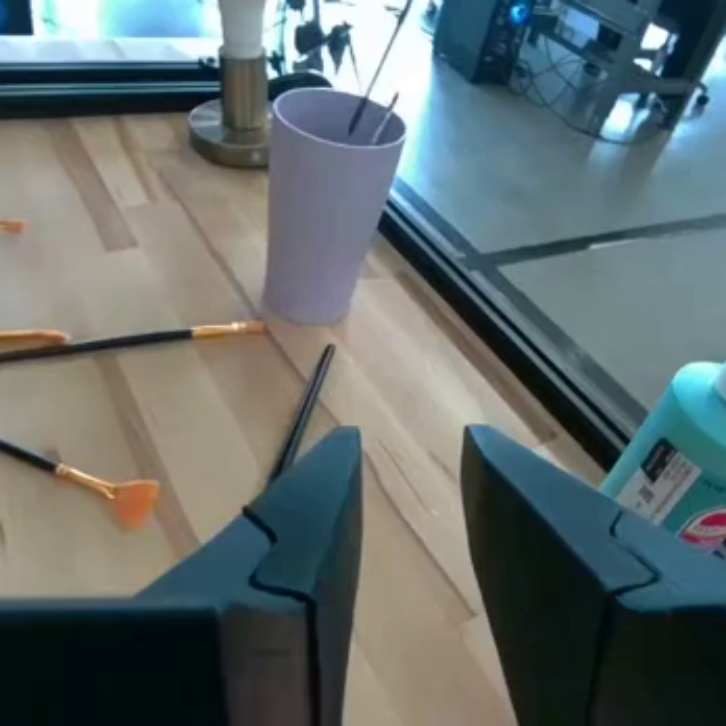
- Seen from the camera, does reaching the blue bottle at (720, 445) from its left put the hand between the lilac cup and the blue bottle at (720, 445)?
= yes
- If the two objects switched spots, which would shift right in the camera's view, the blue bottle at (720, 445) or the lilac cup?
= the lilac cup
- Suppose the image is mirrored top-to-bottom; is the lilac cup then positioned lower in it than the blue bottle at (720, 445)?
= yes
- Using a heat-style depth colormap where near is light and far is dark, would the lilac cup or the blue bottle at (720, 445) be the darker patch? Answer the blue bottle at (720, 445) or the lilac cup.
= the lilac cup
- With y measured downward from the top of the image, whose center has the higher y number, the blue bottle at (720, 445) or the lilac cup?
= the blue bottle
